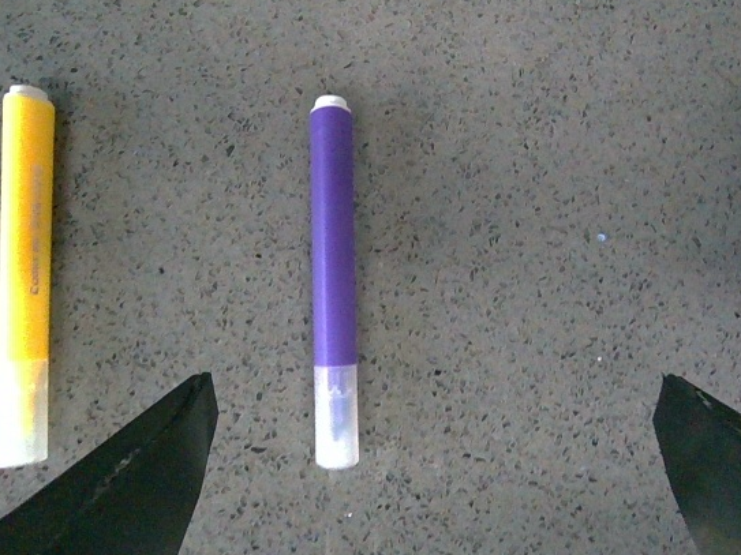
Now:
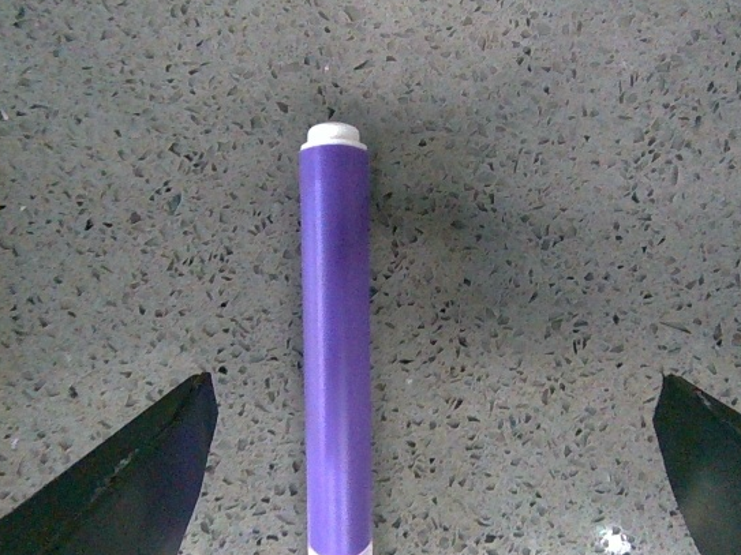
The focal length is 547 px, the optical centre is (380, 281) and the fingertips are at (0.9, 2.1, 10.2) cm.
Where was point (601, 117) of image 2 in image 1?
[501, 96]
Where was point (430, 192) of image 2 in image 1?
[392, 143]
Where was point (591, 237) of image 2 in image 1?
[498, 171]
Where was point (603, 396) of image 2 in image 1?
[512, 273]
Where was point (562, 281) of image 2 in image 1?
[480, 199]
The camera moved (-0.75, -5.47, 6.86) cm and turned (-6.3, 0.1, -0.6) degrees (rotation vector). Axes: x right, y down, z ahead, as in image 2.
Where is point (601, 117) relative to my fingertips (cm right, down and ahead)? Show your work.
Same point in image 1: (501, 96)
Lens distortion: small
Corrected for the turn = (501, 96) rotated by (6.3, -0.1, 0.6) degrees = (508, 28)
Shift in x = 508 - 601 = -93 px
Pixels from centre = 508 - 380 = 128 px
Depth = (focal length · move right - pixels from centre · move ahead) / shift = (547 · (-0.75) - 128 · 6.86) / (-93) = (-410.25 - 878.08) / (-93) = -1288.33 / (-93) = 13.9 cm
Right of the camera = (x - centre x) · depth / focal length = (601 - 380) · 13.9 / 547 = 5.6 cm
Down from the camera = (y - centre y) · depth / focal length = (117 - 281) · 13.9 / 547 = -4.2 cm
Offset = (right, down, depth) - fingertips = (5.6, -4.2, 13.9) - (0.9, 2.1, 10.2) = (4.7, -6.3, 3.7) cm
Between the fingers? no
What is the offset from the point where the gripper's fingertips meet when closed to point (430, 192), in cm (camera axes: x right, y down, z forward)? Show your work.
Same point in image 1: (392, 143)
Lens distortion: small
Corrected for the turn = (392, 143) rotated by (6.3, -0.1, 0.6) degrees = (393, 77)
Shift in y = 77 - 192 = -115 px
Pixels from centre = 77 - 281 = -204 px
Depth = (focal length · move down - pixels from centre · move ahead) / shift = (547 · (-5.47) - (-204) · 6.86) / (-115) = (-2992.09 - (-1399.44)) / (-115) = -1592.65 / (-115) = 13.8 cm
Right of the camera = (x - centre x) · depth / focal length = (430 - 380) · 13.8 / 547 = 1.3 cm
Down from the camera = (y - centre y) · depth / focal length = (192 - 281) · 13.8 / 547 = -2.2 cm
Offset = (right, down, depth) - fingertips = (1.3, -2.2, 13.8) - (0.9, 2.1, 10.2) = (0.4, -4.3, 3.6) cm
Between the fingers? no
